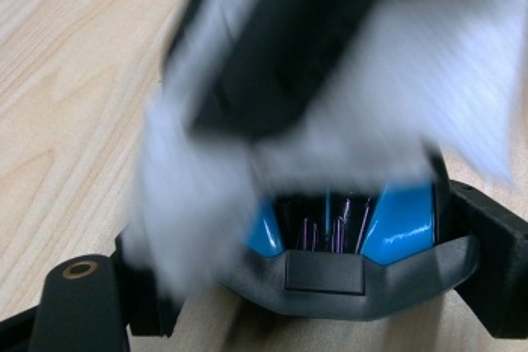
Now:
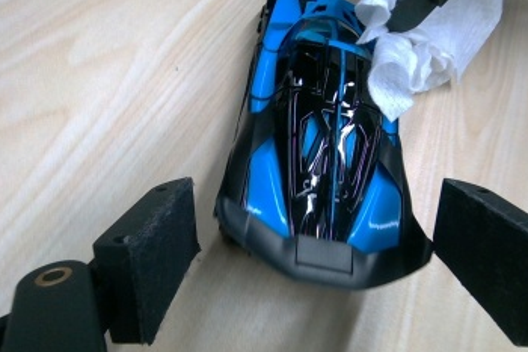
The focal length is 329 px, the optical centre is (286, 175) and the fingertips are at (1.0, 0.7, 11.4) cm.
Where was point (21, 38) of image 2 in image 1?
[10, 83]
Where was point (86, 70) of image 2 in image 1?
[69, 103]
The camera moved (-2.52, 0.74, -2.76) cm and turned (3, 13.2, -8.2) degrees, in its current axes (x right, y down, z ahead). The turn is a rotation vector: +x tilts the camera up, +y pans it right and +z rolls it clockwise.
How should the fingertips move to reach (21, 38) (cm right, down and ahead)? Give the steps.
In image 1: (10, 83)
Lens distortion: small
Corrected for the turn = (10, 83) rotated by (-3, -13.2, 8.2) degrees = (-124, 26)
Disparity in x = -124 - 21 = -145 px
Pixels from centre = -124 - 286 = -410 px
Depth = (focal length * move right - pixels from centre * move ahead) / disparity = (329 * (-2.52) - (-410) * (-2.76)) / (-145) = (-829.08 - 1131.6) / (-145) = -1960.68 / (-145) = 13.5 cm
Right of the camera = (x - centre x) * depth / focal length = (21 - 286) * 13.5 / 329 = -10.9 cm
Down from the camera = (y - centre y) * depth / focal length = (38 - 175) * 13.5 / 329 = -5.6 cm
From the fingertips = (right, down, depth) - fingertips = (-10.9, -5.6, 13.5) - (1.0, 0.7, 11.4) = (-11.9, -6.3, 2.1) cm
Between the fingers? no
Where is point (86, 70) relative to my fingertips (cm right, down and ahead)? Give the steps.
In image 1: (69, 103)
Lens distortion: small
Corrected for the turn = (69, 103) rotated by (-3, -13.2, 8.2) degrees = (-42, 66)
Disparity in x = -42 - 86 = -128 px
Pixels from centre = -42 - 286 = -328 px
Depth = (focal length * move right - pixels from centre * move ahead) / disparity = (329 * (-2.52) - (-328) * (-2.76)) / (-128) = (-829.08 - 905.28) / (-128) = -1734.36 / (-128) = 13.5 cm
Right of the camera = (x - centre x) * depth / focal length = (86 - 286) * 13.5 / 329 = -8.2 cm
Down from the camera = (y - centre y) * depth / focal length = (70 - 175) * 13.5 / 329 = -4.3 cm
From the fingertips = (right, down, depth) - fingertips = (-8.2, -4.3, 13.5) - (1.0, 0.7, 11.4) = (-9.2, -5.0, 2.1) cm
Between the fingers? no
